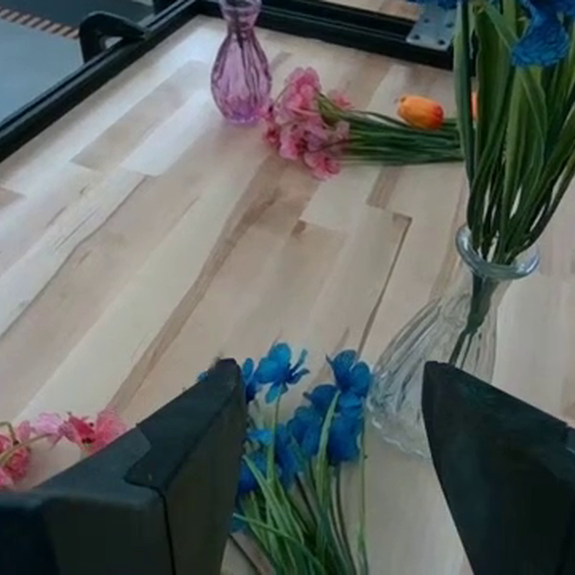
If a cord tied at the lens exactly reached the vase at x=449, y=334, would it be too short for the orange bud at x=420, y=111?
yes

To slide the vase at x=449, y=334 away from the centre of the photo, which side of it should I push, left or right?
left

